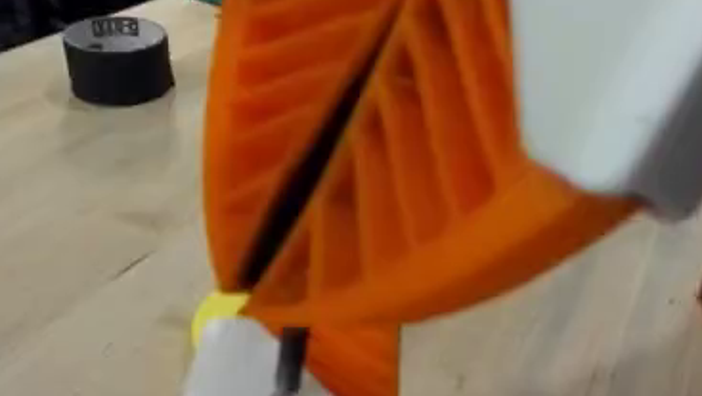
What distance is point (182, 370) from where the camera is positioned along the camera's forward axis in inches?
14.21

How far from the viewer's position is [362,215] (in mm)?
117

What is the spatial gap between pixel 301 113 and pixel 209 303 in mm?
271

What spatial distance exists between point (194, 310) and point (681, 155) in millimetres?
345

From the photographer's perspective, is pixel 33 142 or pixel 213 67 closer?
pixel 213 67

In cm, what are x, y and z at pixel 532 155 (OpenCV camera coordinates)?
(2.4, -0.5, 9.1)

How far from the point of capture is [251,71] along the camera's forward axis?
0.138 meters

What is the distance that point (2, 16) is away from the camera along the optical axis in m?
2.957

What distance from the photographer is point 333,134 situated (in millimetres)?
131

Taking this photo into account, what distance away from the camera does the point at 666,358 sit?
0.391 metres

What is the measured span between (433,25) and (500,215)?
0.036 metres

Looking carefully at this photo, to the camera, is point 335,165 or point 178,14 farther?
point 178,14

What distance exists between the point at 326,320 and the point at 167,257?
339 millimetres

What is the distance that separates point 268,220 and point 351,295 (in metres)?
0.029

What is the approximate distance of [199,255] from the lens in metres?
0.441

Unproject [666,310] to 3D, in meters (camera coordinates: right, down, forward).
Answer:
(0.199, 0.071, 0.427)

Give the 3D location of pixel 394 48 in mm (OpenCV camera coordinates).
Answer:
(7, -25, 117)

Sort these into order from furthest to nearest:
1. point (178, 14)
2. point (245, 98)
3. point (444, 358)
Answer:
1. point (178, 14)
2. point (444, 358)
3. point (245, 98)

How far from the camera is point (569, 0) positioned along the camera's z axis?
90 mm

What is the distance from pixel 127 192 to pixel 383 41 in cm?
40.5

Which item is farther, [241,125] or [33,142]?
[33,142]

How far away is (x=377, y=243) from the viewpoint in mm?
114

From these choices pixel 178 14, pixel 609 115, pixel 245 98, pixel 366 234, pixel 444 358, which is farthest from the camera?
pixel 178 14
